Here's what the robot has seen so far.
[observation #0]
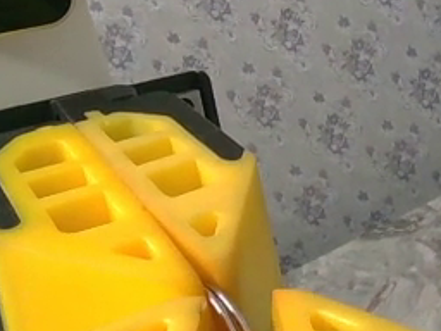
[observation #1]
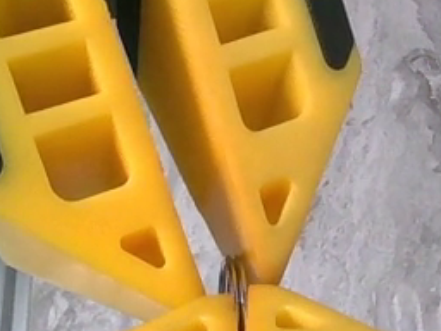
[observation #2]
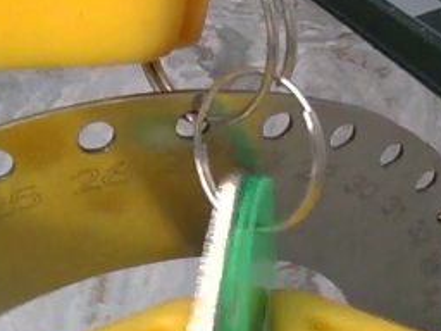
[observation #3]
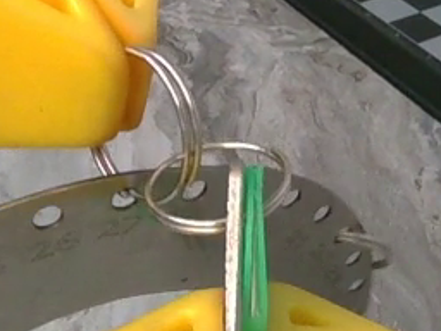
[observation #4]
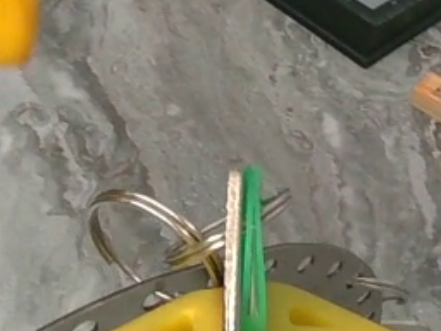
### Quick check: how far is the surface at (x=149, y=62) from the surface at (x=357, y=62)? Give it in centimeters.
The surface at (x=149, y=62) and the surface at (x=357, y=62) are 16.3 centimeters apart.

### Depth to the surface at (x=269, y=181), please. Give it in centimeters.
The surface at (x=269, y=181) lies at roughly 44.6 centimeters from the camera.

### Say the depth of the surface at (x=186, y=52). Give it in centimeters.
The surface at (x=186, y=52) sits 52.4 centimeters from the camera.

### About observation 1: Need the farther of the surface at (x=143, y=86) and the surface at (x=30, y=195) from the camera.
Comparing how far the surface at (x=143, y=86) and the surface at (x=30, y=195) are from the camera, the farther is the surface at (x=143, y=86).

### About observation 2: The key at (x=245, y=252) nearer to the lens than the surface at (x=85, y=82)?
Yes

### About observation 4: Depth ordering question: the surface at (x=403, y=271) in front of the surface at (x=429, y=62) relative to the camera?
Yes

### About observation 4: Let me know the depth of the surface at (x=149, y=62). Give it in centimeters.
Seen from the camera, the surface at (x=149, y=62) lies at a depth of 51.5 centimeters.

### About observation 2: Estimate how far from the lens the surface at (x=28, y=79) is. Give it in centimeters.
The surface at (x=28, y=79) has a depth from the camera of 58.5 centimeters.

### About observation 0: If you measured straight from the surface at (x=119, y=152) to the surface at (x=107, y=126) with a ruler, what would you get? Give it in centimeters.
The vector from the surface at (x=119, y=152) to the surface at (x=107, y=126) has a length of 1.3 centimeters.

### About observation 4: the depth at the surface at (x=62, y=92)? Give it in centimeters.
The photo places the surface at (x=62, y=92) at a depth of 48.9 centimeters.

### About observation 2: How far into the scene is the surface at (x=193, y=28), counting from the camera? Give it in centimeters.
The distance between the camera and the surface at (x=193, y=28) comes out to 7.8 centimeters.

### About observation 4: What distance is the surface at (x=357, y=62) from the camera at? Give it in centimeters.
The distance between the camera and the surface at (x=357, y=62) comes out to 52.3 centimeters.

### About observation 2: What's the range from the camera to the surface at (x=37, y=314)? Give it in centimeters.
The depth at the surface at (x=37, y=314) is 41.7 centimeters.

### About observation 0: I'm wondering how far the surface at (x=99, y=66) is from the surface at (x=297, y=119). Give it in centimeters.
Straight-line distance, the surface at (x=297, y=119) to the surface at (x=99, y=66): 58.7 centimeters.

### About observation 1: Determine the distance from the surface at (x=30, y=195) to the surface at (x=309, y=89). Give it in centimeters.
The actual distance between the surface at (x=30, y=195) and the surface at (x=309, y=89) is close to 4.2 centimeters.

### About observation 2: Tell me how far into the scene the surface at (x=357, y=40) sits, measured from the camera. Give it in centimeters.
The z-distance from the camera to the surface at (x=357, y=40) is 62.5 centimeters.

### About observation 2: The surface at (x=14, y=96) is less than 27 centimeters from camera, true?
No

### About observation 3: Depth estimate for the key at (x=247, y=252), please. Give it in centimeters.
The key at (x=247, y=252) sits 7.8 centimeters from the camera.

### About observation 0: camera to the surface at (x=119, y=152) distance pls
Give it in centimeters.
In camera coordinates, the surface at (x=119, y=152) has a depth of 13.3 centimeters.

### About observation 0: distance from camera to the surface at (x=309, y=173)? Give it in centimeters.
The depth at the surface at (x=309, y=173) is 76.8 centimeters.

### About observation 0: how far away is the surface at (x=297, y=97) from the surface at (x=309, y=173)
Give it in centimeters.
The vector from the surface at (x=309, y=173) to the surface at (x=297, y=97) has a length of 8.9 centimeters.

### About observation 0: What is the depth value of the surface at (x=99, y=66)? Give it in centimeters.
By my estimate, the surface at (x=99, y=66) is 17.3 centimeters from the camera.

